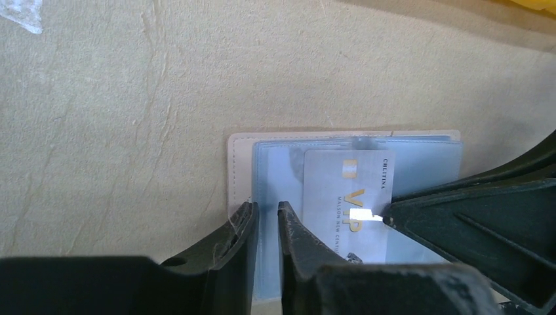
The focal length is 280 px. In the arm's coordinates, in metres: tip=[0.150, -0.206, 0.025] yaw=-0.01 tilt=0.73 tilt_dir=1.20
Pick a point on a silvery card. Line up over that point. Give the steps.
Silvery card: at (348, 176)
Where the gripper would land: (262, 201)
Gap right in the image ≈ 0.052 m
Gap up in the image ≈ 0.012 m
Image right, in the arm's axes = (cos(yaw), sin(yaw)) = (cos(-0.01), sin(-0.01)) = (1.000, -0.010)
Image up, in the arm's axes = (-sin(yaw), cos(yaw)) = (0.010, 1.000)
Move = gap right · image right + gap up · image up = 0.052 · (1.000, -0.010) + 0.012 · (0.010, 1.000) = (0.052, 0.011) m
Goal = tip + move = (0.150, -0.206) + (0.052, 0.011) = (0.202, -0.195) m
Length of the move = √(0.052² + 0.011²) = 0.053 m
Lined up before the move (within 0.02 m)? 0.053 ≥ 0.02, so no
